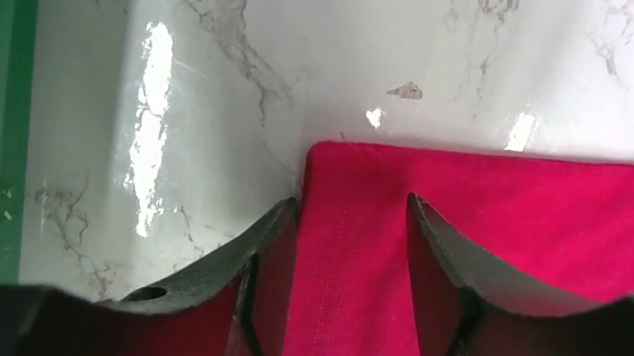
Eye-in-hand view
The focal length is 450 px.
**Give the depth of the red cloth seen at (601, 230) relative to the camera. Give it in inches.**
approx. 7.2 inches

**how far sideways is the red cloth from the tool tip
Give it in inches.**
right by 4.1 inches

